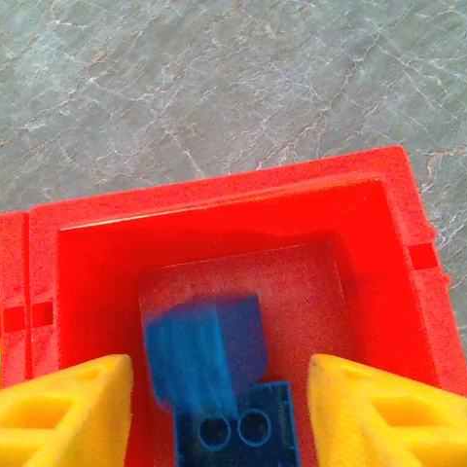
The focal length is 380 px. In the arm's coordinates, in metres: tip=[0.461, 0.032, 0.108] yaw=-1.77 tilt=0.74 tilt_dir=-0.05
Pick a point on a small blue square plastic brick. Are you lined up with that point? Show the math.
Small blue square plastic brick: at (258, 438)
Where the gripper would land if lowered straight down: (245, 356)
Offset right in the image ≈ 0.006 m
Offset up in the image ≈ -0.029 m
Image right, in the arm's axes = (cos(yaw), sin(yaw)) = (cos(-1.77), sin(-1.77)) = (-0.198, -0.980)
Image up, in the arm's axes = (-sin(yaw), cos(yaw)) = (0.980, -0.198)
Move = offset right × image right + offset up × image up = 0.006 × (-0.198, -0.980) + (-0.029) × (0.980, -0.198) = (-0.030, 0.000) m
Goal = tip + move = (0.461, 0.032) + (-0.030, 0.000) = (0.431, 0.032) m
Distance to move = √((-0.030)² + 0.000²) = 0.030 m
Lined up (within 0.02 m)? 0.030 ≥ 0.02, so no
